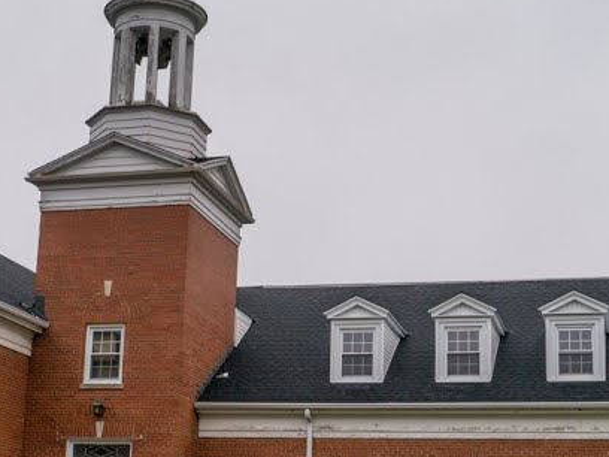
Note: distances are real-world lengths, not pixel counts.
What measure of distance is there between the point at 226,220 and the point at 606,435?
971cm

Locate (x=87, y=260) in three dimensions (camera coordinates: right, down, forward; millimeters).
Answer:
(-4740, 699, 27303)

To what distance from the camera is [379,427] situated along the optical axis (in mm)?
26742

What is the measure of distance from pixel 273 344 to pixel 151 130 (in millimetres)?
5869

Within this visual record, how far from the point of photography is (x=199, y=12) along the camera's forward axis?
98.0 feet

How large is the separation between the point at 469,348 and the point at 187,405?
247 inches

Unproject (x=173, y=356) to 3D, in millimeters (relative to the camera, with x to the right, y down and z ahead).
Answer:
(-2750, 2686, 26347)

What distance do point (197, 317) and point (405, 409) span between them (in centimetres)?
489

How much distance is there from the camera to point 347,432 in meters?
26.9

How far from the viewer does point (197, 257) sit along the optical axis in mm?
27321

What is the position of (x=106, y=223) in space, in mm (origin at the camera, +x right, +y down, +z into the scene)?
(-4328, -113, 27439)

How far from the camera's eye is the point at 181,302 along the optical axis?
26.5m

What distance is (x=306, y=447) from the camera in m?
27.0

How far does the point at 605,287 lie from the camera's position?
30.1 meters

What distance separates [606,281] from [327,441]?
8110mm

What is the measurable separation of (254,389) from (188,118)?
6.31 m

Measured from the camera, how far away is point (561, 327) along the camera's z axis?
27.1m

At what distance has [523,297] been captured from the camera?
99.8ft
